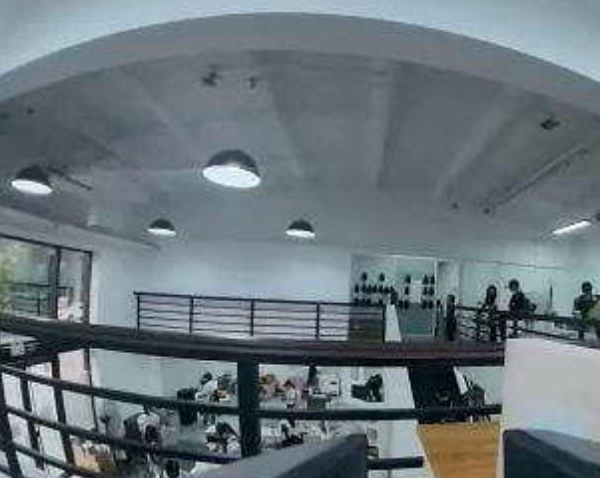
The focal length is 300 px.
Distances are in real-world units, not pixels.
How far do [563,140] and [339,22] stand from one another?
12.415 feet

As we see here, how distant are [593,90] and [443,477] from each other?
5.272 ft

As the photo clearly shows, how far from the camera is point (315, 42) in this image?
1197 millimetres

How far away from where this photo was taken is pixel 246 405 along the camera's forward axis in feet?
3.031

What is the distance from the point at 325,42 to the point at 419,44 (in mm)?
371

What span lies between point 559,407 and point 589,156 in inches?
186.43

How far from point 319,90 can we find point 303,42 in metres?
2.584

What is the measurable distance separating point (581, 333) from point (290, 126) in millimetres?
4470

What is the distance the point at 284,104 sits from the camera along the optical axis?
397.0 centimetres

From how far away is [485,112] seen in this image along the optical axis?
10.260 ft

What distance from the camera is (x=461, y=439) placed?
0.584 metres

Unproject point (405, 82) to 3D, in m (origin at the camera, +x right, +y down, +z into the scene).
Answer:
(1.039, -1.787, 3.134)

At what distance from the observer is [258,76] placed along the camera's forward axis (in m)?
3.467

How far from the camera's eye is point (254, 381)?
0.937 m

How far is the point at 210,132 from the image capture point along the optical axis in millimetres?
4683

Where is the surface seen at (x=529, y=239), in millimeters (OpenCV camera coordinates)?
(4701, -128, 5120)

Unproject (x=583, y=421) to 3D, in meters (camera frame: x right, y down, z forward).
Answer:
(0.276, 0.191, 0.180)

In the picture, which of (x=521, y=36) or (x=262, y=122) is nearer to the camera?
(x=521, y=36)

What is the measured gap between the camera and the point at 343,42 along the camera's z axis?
1.162 meters
